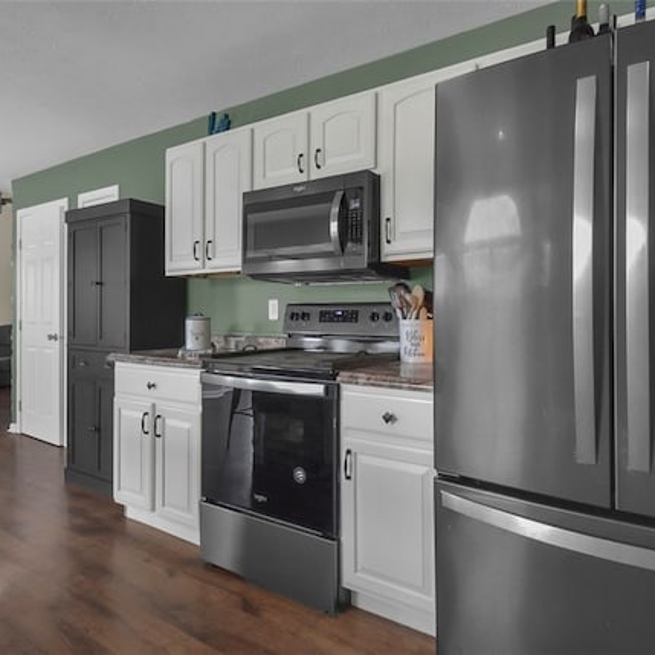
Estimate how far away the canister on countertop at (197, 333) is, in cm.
318.4
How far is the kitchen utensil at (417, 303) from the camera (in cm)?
232.4
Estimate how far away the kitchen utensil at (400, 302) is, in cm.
237.9
